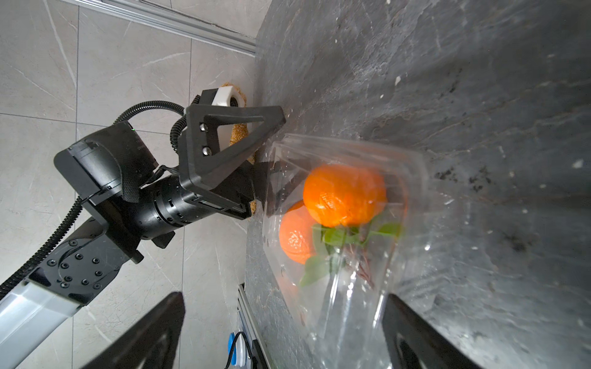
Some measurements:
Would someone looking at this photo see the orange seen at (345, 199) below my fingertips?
no
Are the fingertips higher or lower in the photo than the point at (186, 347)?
higher
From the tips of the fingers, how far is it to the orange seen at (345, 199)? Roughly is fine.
8 cm
